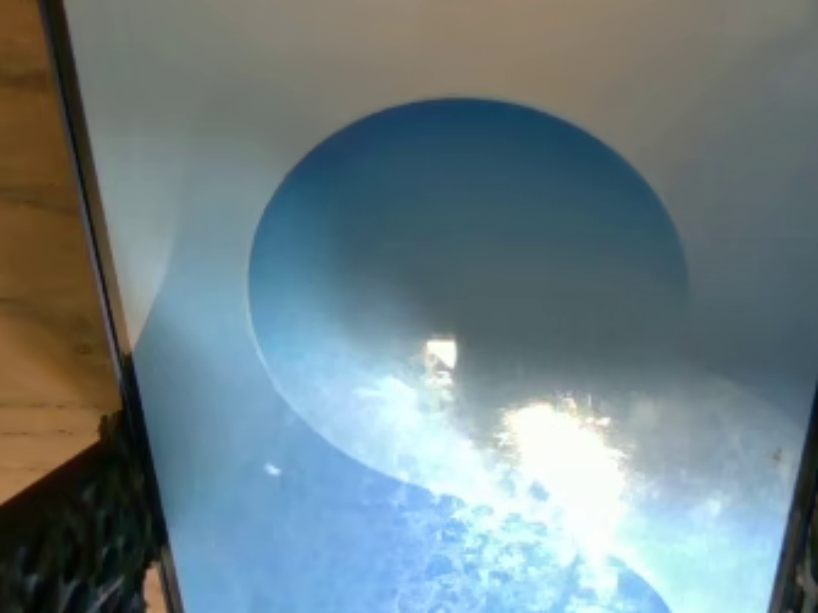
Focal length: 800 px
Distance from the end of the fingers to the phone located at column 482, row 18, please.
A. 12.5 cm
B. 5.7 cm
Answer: B
